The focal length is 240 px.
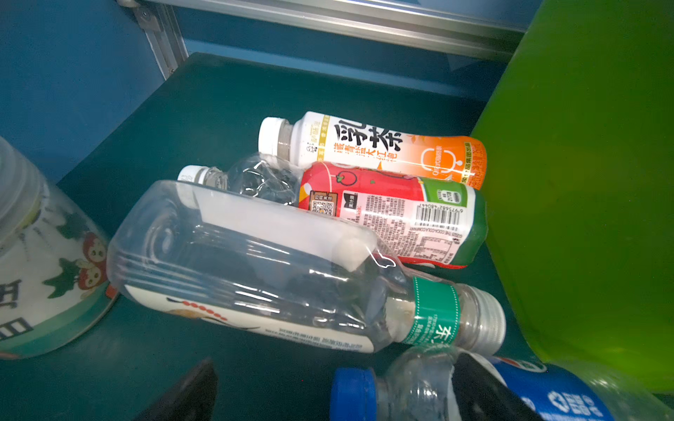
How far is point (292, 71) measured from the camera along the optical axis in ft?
1.127

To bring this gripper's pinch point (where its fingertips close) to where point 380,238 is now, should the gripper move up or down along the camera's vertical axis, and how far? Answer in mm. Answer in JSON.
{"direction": "up", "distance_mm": 45}

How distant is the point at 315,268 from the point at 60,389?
153 millimetres

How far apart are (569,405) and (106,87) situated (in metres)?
0.443

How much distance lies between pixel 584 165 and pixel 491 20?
9.05 inches

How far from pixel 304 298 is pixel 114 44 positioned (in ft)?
1.190

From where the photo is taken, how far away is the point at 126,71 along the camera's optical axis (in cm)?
28.2

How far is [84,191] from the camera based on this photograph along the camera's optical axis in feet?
0.654

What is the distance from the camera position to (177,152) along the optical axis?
0.770ft

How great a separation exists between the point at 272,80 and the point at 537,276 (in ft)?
1.161

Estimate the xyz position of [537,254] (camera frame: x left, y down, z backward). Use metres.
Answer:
(-0.141, 0.016, -0.161)

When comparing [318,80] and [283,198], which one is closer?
[283,198]

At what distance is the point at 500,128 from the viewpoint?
202mm

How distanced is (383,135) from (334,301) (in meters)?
0.133

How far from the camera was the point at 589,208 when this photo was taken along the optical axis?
13.2cm

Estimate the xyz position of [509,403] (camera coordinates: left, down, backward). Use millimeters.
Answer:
(-51, 47, -68)

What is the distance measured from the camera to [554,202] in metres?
0.152

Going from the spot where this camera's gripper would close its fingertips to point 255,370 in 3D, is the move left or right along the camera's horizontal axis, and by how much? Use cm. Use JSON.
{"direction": "left", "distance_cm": 4.5}

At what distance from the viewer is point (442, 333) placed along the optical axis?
12.6 centimetres

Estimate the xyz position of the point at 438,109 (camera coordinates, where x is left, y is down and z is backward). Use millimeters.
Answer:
(-147, -154, -325)

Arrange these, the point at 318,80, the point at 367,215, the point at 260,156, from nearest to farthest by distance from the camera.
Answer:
the point at 367,215 < the point at 260,156 < the point at 318,80

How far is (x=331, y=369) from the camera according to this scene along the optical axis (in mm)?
147

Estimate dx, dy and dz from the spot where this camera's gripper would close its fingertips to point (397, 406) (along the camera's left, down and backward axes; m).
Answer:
(-0.029, 0.020, -0.008)

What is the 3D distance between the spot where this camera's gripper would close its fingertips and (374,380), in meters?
0.029

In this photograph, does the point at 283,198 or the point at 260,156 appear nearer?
the point at 283,198

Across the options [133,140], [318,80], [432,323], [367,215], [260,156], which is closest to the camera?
[432,323]
